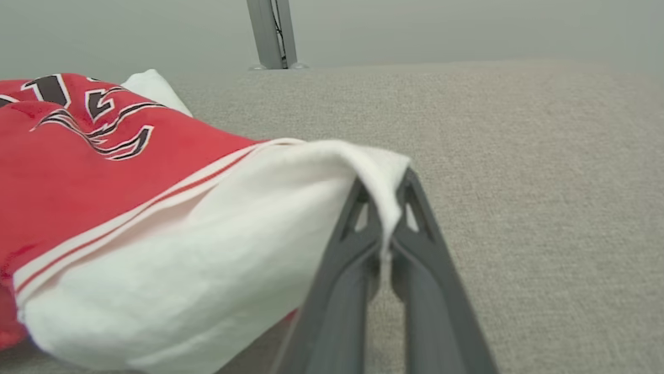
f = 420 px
> Which one is less deep in the scene, pixel column 242, row 134 or pixel column 467, row 215?
pixel column 467, row 215
> How far are pixel column 242, row 134 and pixel column 559, row 258 from each other? In m, please.
0.22 m
> How far back from the lens is pixel column 139, row 293? In m, please.
0.12 m
